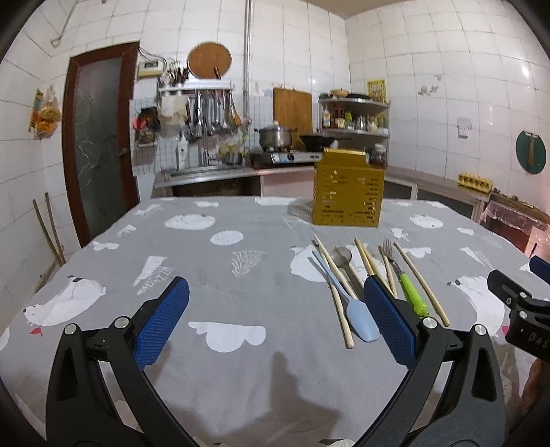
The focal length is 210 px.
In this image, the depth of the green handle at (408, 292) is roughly 22.4 centimeters.
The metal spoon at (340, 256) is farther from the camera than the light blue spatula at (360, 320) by 12.1 centimeters.
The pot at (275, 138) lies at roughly 142.4 centimeters from the camera.
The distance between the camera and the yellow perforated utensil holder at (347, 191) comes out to 42.7 centimeters.
